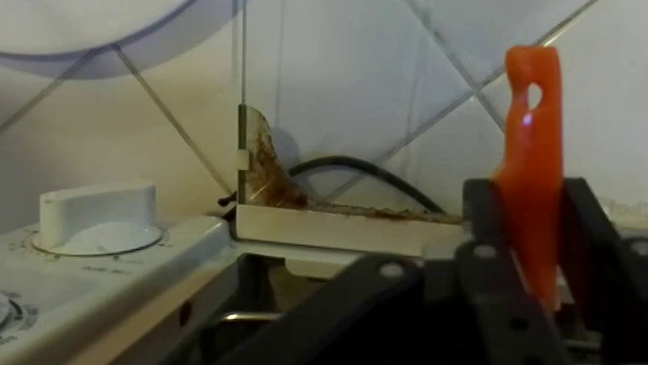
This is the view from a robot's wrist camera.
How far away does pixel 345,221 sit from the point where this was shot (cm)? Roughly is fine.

27

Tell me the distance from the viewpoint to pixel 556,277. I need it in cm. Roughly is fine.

16

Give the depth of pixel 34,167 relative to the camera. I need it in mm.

316

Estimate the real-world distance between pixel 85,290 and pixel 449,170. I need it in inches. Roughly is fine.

6

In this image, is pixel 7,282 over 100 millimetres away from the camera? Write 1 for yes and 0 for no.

1

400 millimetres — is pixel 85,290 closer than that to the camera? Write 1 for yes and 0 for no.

1

